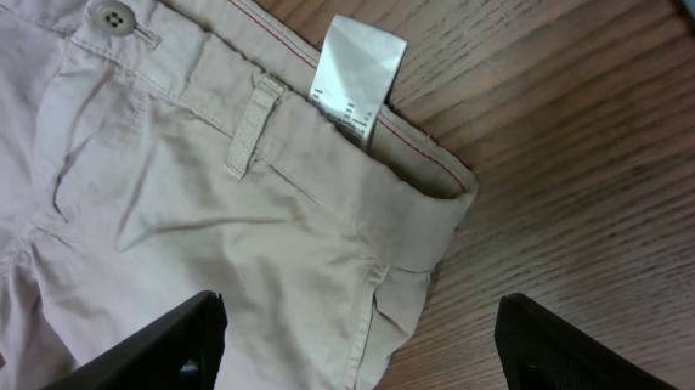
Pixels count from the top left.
What does the white label @ (x=361, y=55) measure across? Measure in inches.
1.4 inches
Camera distance of the button @ (x=113, y=13)? Measure in inches.
7.5 inches
